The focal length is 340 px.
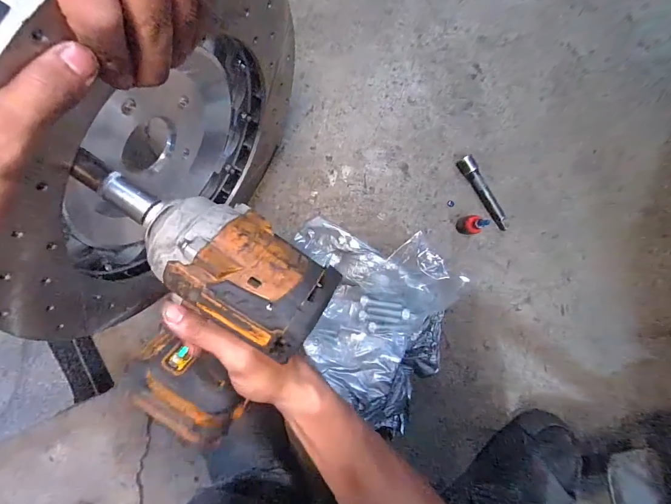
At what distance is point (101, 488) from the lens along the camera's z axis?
0.536 m

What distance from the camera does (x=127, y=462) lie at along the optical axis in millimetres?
538

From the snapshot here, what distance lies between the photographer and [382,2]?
19.95 inches

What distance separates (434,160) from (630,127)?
0.285m

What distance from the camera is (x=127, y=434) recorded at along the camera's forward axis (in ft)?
1.753

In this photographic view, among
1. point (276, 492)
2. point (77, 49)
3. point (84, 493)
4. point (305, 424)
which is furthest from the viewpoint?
point (84, 493)

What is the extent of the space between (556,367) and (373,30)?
22.55 inches

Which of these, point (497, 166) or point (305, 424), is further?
point (497, 166)

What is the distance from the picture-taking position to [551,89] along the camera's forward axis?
499 mm

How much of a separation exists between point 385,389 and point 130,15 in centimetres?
46.4

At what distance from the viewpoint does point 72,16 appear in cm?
15.8

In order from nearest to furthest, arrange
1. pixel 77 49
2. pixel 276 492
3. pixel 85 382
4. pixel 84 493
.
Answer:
pixel 77 49, pixel 276 492, pixel 85 382, pixel 84 493

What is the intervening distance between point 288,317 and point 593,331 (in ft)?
1.713

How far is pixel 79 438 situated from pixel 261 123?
559 mm

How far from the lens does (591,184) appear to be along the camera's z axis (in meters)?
0.485

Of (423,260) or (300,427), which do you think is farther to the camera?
(423,260)

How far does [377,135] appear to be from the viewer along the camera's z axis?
0.513 m

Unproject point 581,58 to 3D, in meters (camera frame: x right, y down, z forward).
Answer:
(0.359, -0.282, 0.496)

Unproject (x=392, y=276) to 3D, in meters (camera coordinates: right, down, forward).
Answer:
(0.080, 0.035, 0.479)

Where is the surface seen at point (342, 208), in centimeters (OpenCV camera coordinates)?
(1.1, -6.6, 51.5)

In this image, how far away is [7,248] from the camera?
0.207 metres

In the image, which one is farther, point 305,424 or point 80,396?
point 80,396

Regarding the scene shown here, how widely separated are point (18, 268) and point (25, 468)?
0.539m
